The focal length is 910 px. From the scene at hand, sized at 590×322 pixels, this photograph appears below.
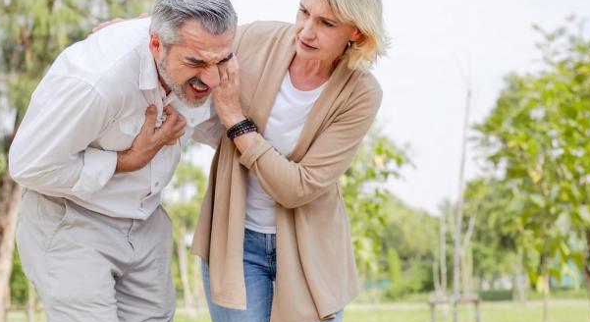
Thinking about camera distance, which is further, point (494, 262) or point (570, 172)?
point (494, 262)

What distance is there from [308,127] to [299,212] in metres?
0.23

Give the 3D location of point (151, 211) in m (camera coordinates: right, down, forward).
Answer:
(-0.41, 0.14, 2.62)

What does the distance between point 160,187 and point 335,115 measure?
539 mm

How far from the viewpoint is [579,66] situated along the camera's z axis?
900 centimetres

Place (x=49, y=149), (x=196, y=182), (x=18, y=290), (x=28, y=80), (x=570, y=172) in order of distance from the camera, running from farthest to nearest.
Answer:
1. (x=18, y=290)
2. (x=196, y=182)
3. (x=28, y=80)
4. (x=570, y=172)
5. (x=49, y=149)

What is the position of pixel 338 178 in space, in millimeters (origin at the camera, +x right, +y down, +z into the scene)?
(116, 46, 2454)

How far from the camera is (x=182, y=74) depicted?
91.1 inches

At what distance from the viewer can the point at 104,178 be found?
2.38 m

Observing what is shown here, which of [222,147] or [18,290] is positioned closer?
[222,147]

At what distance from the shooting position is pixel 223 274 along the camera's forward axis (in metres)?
2.44

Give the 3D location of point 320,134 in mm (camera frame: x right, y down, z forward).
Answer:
(70, -74, 2498)

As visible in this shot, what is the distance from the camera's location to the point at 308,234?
8.15 ft

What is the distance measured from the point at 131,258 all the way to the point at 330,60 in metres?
0.77

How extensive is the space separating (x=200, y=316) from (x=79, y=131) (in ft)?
74.0

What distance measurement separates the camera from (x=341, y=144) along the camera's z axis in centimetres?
250

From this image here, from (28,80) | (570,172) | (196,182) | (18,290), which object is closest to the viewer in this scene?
(570,172)

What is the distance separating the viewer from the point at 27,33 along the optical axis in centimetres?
1093

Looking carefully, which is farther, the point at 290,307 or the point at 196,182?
the point at 196,182

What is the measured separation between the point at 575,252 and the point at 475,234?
23.0 metres

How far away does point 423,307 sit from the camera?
26946 mm

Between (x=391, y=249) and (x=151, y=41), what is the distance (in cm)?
3230

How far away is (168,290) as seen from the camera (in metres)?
2.70
